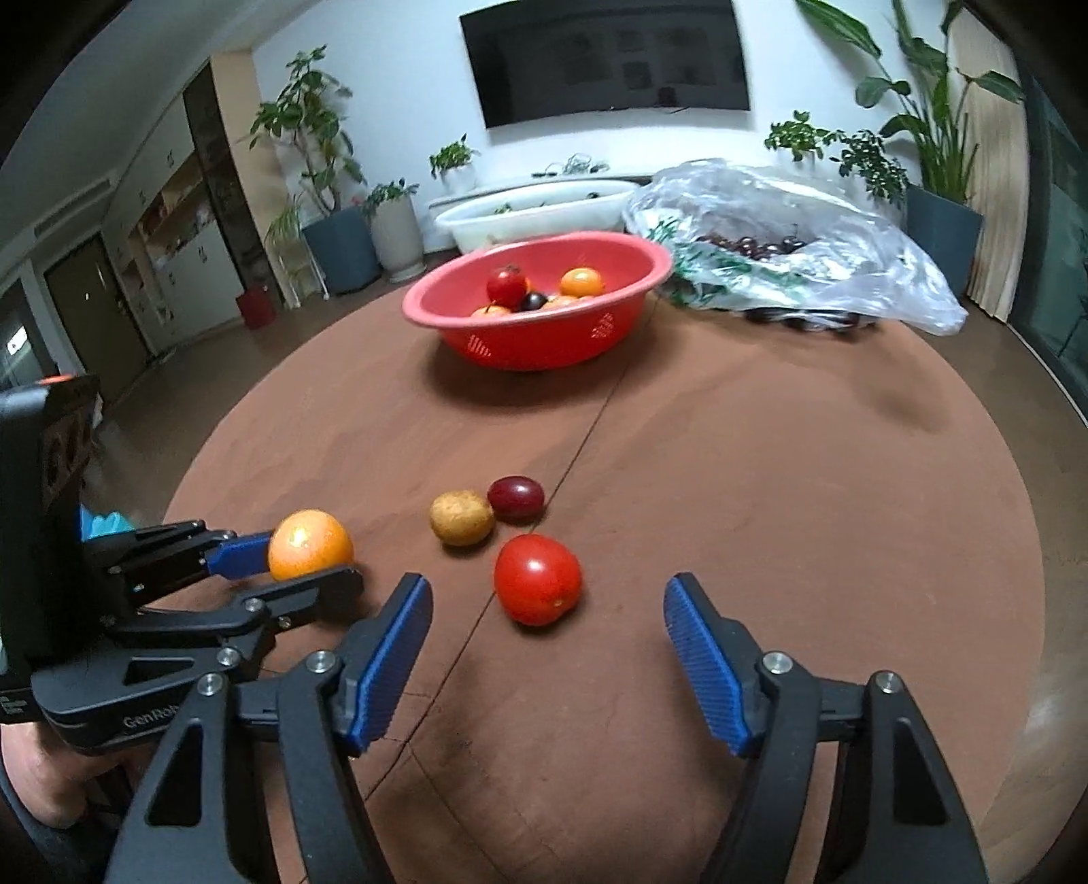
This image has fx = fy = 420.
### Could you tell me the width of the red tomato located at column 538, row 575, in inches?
1.2 inches.

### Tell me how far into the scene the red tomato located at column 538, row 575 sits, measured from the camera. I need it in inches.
5.4 inches.

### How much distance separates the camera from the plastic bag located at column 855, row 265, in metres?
0.214 metres.

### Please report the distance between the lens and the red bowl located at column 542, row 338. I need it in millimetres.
231 millimetres.

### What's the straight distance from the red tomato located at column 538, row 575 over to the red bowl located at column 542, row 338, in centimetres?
14.6 centimetres.

